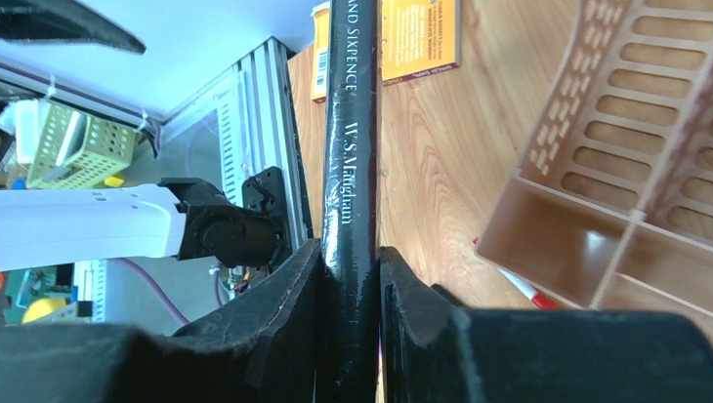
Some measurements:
Query: Depth estimate for the surface at (325, 300), please.
A: 0.184 meters
B: 0.118 meters
Result: B
Query: Quick one: depth of the surface at (193, 18)?
A: 1.205 meters
B: 5.237 meters
C: 0.578 meters
D: 2.512 meters
Result: C
Query: What's the distance to the surface at (273, 303) from the camera position?
A: 0.131 meters
B: 0.089 meters
C: 0.060 meters
Result: B
Query: Depth estimate for the surface at (354, 221), please.
A: 0.122 meters
B: 0.057 meters
Result: A
